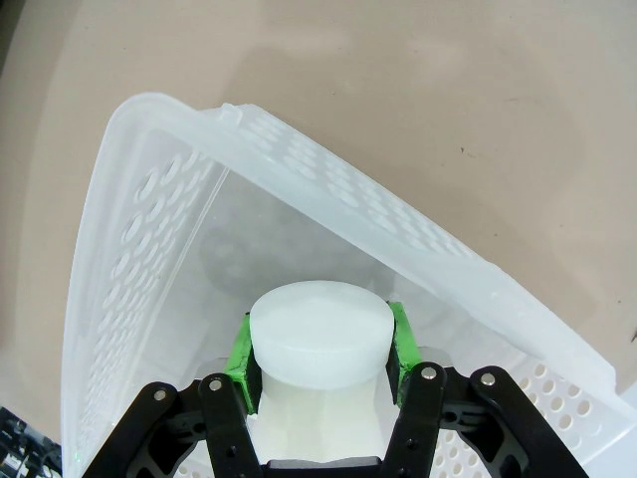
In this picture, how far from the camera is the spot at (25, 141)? 125 mm
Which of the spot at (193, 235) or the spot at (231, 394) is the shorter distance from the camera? the spot at (231, 394)
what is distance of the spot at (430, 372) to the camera 101 mm
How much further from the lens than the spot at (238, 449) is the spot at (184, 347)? 102 mm
